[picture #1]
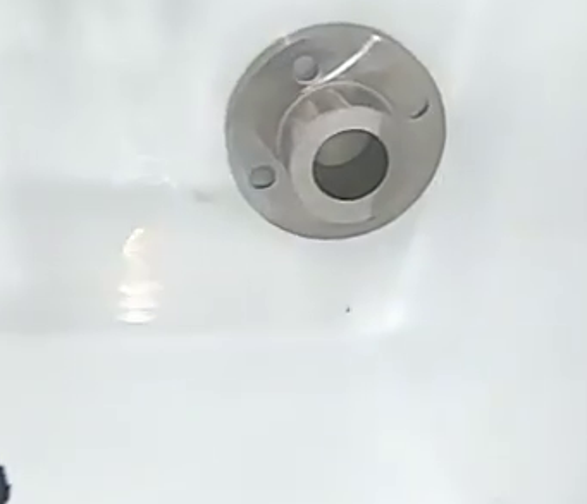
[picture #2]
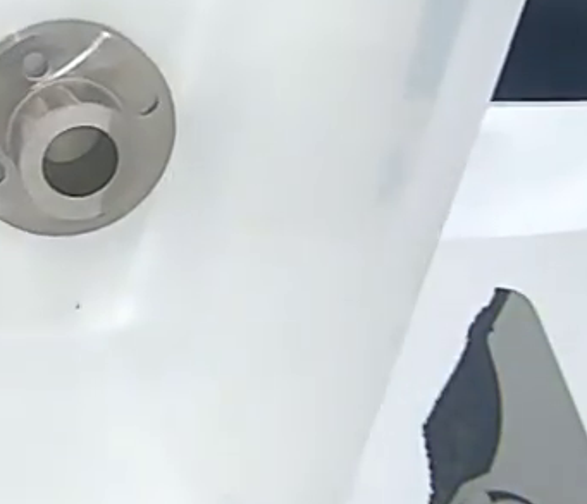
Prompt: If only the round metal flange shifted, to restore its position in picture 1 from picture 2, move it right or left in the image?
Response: right

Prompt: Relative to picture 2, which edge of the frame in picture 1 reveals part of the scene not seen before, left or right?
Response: left

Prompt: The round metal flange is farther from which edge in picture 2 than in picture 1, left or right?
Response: right

